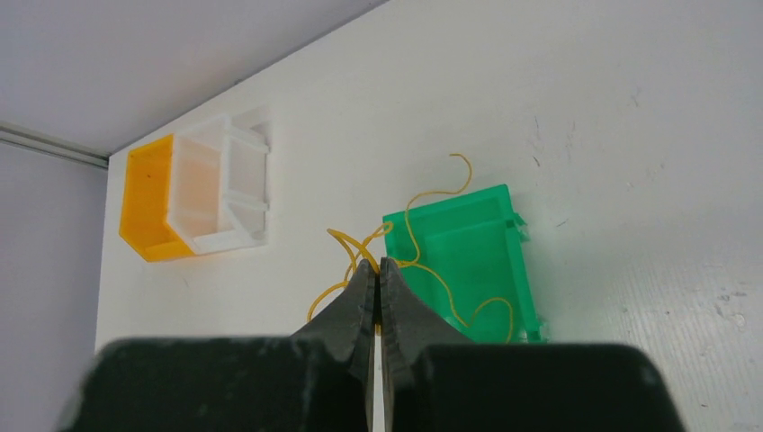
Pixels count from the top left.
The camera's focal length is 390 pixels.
Quick check: width of the white bin at [200, 195]? Reply in plain English.
Width-wise, the white bin at [200, 195] comes in at 0.135 metres.
Estimate the distance between the camera and the white bin at [200, 195]. Reply in plain English.
The white bin at [200, 195] appears at a camera distance of 0.589 metres.
What is the Euclidean distance between the white bin at [200, 195] and the yellow bin at [147, 233]? Reply in plain English.
In the real scene, the white bin at [200, 195] and the yellow bin at [147, 233] are separated by 0.124 metres, point to point.
